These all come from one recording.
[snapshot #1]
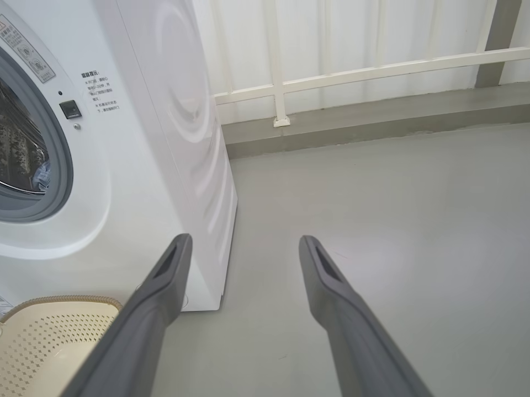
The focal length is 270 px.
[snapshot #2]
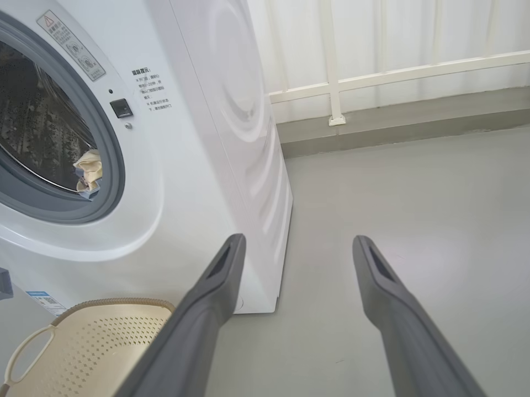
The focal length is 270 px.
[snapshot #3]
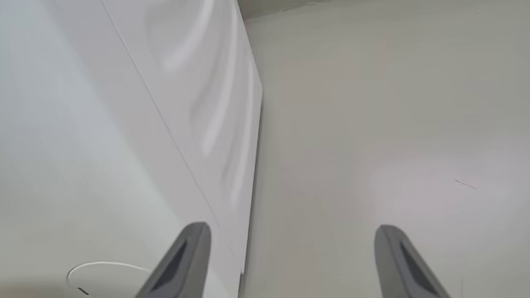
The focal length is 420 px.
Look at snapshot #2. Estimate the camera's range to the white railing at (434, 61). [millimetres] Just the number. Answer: 923
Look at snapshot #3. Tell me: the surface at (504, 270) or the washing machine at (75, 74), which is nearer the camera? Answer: washing machine at (75, 74)
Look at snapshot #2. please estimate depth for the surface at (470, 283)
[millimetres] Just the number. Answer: 475
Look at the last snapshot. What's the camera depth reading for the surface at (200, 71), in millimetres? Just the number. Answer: 413
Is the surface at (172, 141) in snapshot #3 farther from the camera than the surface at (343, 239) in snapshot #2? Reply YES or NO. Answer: NO
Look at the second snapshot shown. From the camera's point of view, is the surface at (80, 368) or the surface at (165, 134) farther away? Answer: surface at (80, 368)
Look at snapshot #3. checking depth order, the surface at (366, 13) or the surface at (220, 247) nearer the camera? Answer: surface at (220, 247)
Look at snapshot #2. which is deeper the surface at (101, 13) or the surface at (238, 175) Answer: surface at (238, 175)
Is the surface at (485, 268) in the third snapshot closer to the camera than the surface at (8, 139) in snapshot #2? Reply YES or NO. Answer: YES
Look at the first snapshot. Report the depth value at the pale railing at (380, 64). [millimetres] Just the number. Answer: 1051
